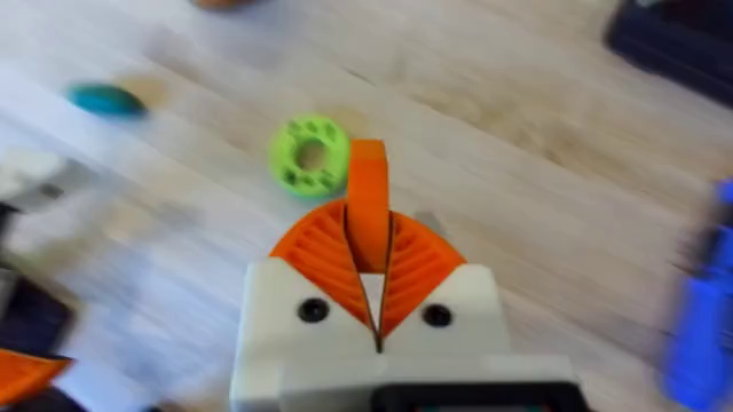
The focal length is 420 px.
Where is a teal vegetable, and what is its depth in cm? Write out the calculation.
Position in the image: (103, 98)
Endpoints: (69, 99), (139, 99)
Apparent size = 139 - 69 = 70 px
Physical size ≈ 7.9 cm
Depth = focal length × physical size / apparent size = 420 × 7.9 / 70 = 47.4 cm
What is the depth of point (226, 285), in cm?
44.3
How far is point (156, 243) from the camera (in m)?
0.464
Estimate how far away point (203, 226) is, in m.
0.461
